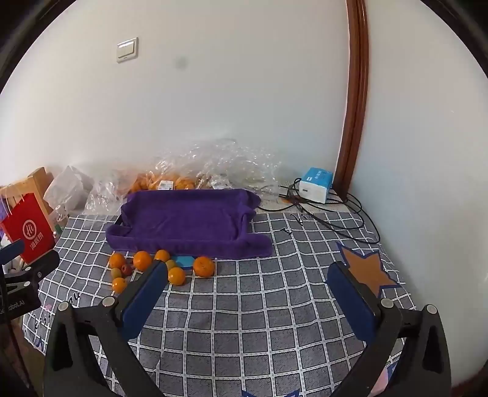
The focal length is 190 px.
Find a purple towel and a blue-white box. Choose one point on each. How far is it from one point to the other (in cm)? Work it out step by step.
Purple towel: at (182, 222), depth ≈ 45.0 cm
Blue-white box: at (314, 186), depth ≈ 53.8 cm
Offset in the image plane ≈ 37.7 cm
Depth offset = 53.8 - 45.0 = 8.8 cm
Total distance = √(offset in the image plane² + depth offset²) = √(37.7² + 8.8²) = 38.7 cm
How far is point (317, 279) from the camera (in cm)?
32.4
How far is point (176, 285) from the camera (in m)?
0.31
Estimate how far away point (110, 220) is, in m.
0.43
